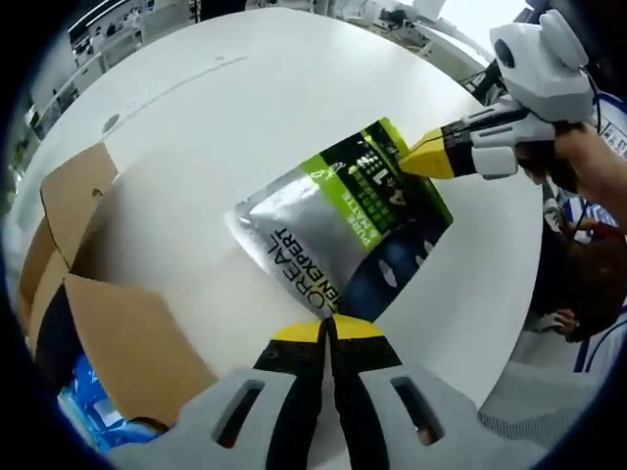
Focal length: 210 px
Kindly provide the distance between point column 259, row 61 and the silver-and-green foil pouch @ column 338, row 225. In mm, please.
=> 295
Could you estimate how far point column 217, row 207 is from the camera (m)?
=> 0.145
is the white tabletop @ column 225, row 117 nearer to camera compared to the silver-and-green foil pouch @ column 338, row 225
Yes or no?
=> no
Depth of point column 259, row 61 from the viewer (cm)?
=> 23.5
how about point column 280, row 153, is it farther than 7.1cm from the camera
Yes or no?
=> yes
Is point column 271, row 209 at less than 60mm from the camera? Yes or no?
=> no
